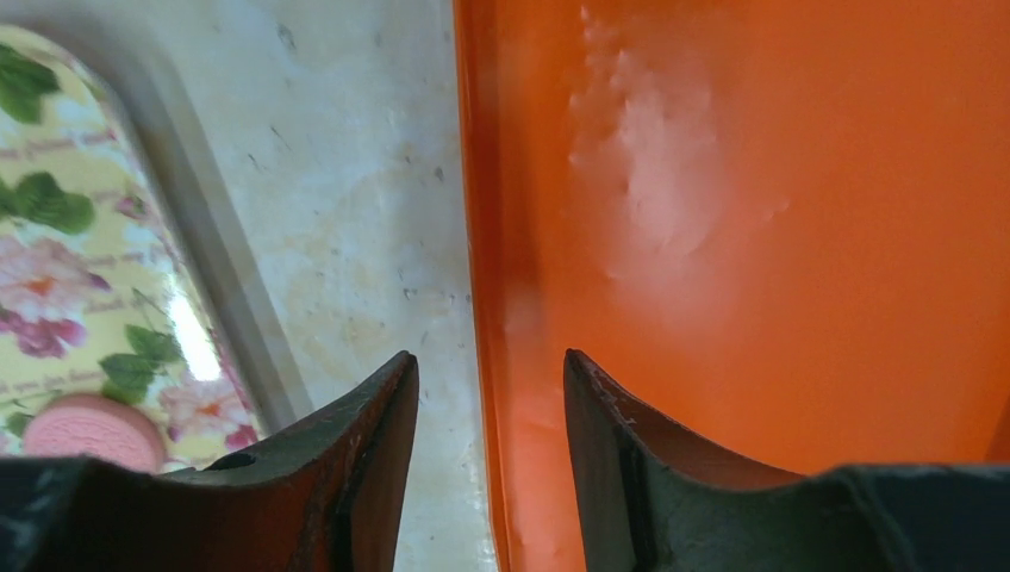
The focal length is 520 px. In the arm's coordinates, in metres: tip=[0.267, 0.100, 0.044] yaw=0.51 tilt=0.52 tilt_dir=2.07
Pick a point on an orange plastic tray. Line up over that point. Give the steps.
Orange plastic tray: at (737, 161)
Spot straight below the gripper: (493, 316)
Offset right in the picture: about 0.076 m
Offset up in the picture: about 0.054 m
Picture right, in the arm's axes = (cos(yaw), sin(yaw)) = (cos(0.51), sin(0.51)) = (0.873, 0.488)
Picture up, in the arm's axes = (-sin(yaw), cos(yaw)) = (-0.488, 0.873)
Move = offset right * picture right + offset up * picture up = 0.076 * (0.873, 0.488) + 0.054 * (-0.488, 0.873) = (0.040, 0.084) m
New position = tip + move = (0.267, 0.100) + (0.040, 0.084) = (0.307, 0.184) m
Length of the move = sqrt(0.040^2 + 0.084^2) = 0.093 m
Lined up already (within 0.02 m)? 0.093 >= 0.02, so no
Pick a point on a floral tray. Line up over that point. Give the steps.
Floral tray: at (106, 324)
Spot straight below the gripper: (493, 316)
Offset right in the picture: about -0.131 m
Offset up in the picture: about 0.000 m
Picture right, in the arm's axes = (cos(yaw), sin(yaw)) = (cos(0.51), sin(0.51)) = (0.873, 0.488)
Picture up, in the arm's axes = (-sin(yaw), cos(yaw)) = (-0.488, 0.873)
Move = offset right * picture right + offset up * picture up = -0.131 * (0.873, 0.488) + 0.000 * (-0.488, 0.873) = (-0.114, -0.064) m
New position = tip + move = (0.267, 0.100) + (-0.114, -0.064) = (0.153, 0.036) m
Length of the move = sqrt((-0.114)^2 + (-0.064)^2) = 0.131 m
Lined up already (within 0.02 m)? 0.131 >= 0.02, so no
